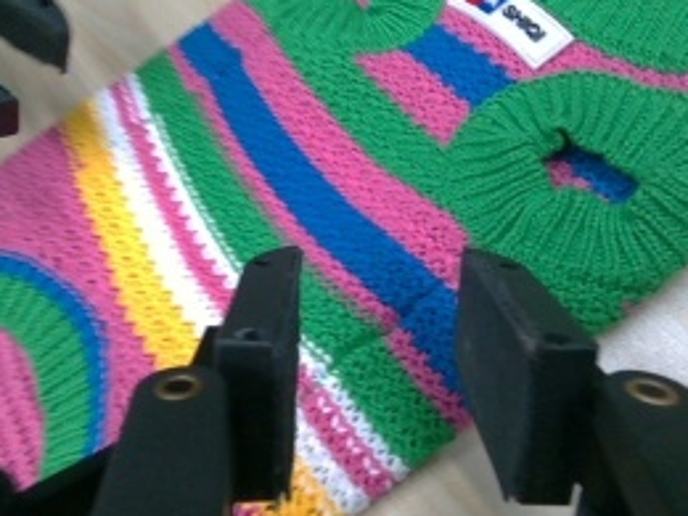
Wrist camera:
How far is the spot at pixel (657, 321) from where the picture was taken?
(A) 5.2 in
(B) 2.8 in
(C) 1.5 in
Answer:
A
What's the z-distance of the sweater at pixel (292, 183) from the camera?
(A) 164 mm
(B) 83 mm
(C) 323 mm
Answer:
A
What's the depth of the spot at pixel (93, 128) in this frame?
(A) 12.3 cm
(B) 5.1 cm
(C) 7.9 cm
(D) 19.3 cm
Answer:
D
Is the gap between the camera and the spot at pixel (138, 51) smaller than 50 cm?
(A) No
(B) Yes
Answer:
B
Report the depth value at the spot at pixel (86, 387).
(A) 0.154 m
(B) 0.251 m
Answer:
A
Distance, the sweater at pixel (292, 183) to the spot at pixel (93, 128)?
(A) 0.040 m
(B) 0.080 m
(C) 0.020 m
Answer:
B
